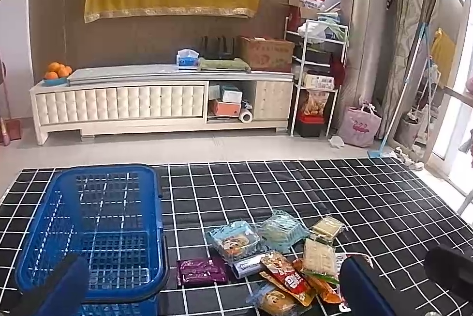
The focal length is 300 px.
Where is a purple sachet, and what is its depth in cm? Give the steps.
Pixel: (196, 272)
Opposite edges: (177, 273), (225, 270)
Apparent span = sqrt((225 - 177)^2 + (273 - 270)^2) = 48 px
True span: about 7.6 cm
Depth = focal length * true span / apparent span = 300 * 7.6 / 48 = 47.5 cm
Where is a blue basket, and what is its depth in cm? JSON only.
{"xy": [101, 213], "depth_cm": 56.3}
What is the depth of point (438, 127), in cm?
160.3
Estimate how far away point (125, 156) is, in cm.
164.5
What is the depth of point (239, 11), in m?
1.826
